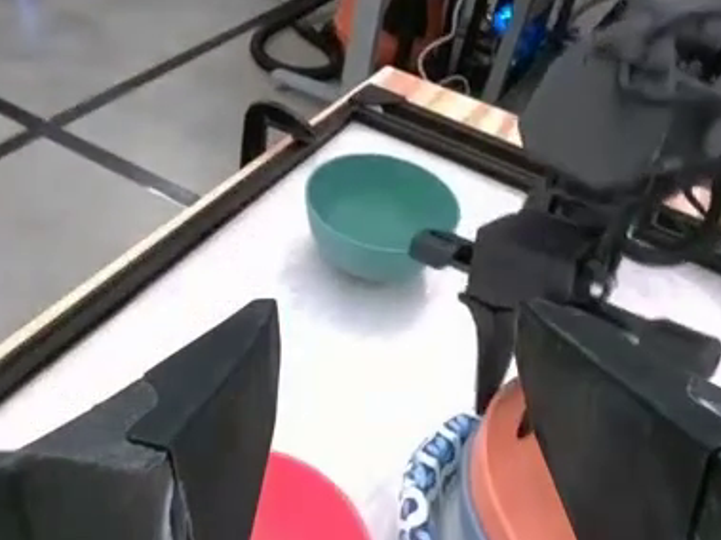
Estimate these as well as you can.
gripper move toward the red bowl located at (307, 520): 0.031 m to the left / 0.247 m down / 0.197 m forward
